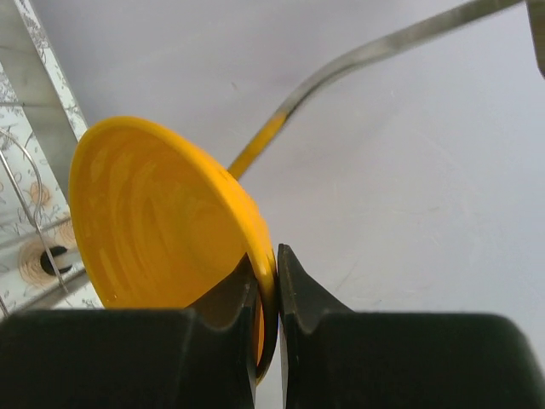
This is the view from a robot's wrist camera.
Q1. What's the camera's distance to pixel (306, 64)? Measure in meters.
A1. Maybe 0.323 meters.

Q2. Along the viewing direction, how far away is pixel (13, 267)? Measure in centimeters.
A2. The camera is 23.4 centimeters from pixel (13, 267).

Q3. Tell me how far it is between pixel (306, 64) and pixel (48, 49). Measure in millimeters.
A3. About 251 millimeters apart.

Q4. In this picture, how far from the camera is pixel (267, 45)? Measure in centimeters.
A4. Estimated at 32.5 centimeters.

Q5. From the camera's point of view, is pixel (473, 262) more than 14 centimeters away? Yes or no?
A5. yes

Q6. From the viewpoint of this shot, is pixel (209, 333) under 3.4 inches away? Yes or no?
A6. yes

